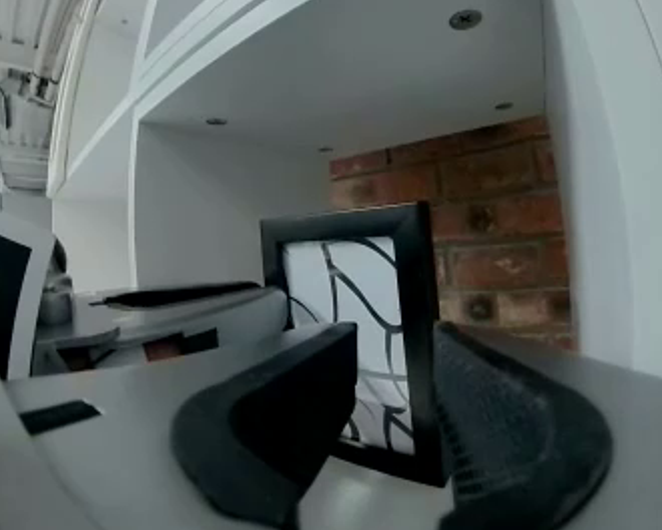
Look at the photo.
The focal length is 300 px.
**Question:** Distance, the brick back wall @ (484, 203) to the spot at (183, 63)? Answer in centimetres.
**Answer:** around 33.4 centimetres

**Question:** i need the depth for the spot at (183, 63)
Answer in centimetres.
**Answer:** around 14.4 centimetres

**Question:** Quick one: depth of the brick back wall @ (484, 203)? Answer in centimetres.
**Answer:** around 33.2 centimetres

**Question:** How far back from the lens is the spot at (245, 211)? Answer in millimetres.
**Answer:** around 276 millimetres

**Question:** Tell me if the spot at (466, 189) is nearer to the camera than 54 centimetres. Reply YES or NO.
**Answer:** YES

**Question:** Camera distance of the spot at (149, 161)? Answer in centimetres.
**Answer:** around 20.6 centimetres

